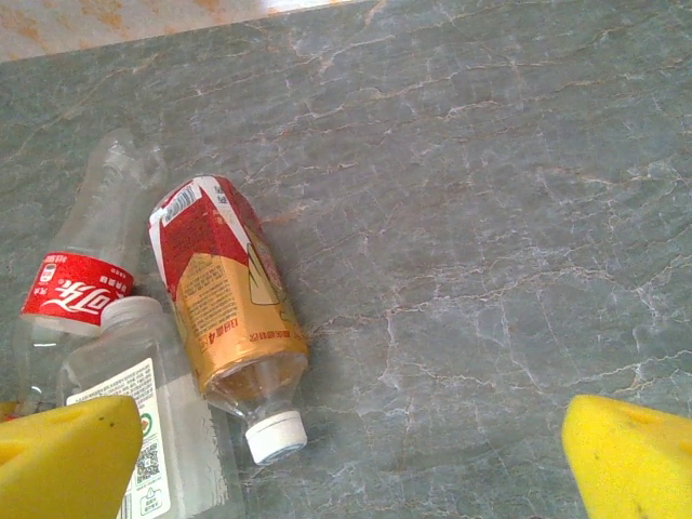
Question: How far apart are the jaw tips and the red label at (x=72, y=287)? I need it in centimetres.
Answer: 27.4

Question: Measure the gap from the fingertips to the white label at (x=147, y=496). I need it in centimetres.
Answer: 18.2

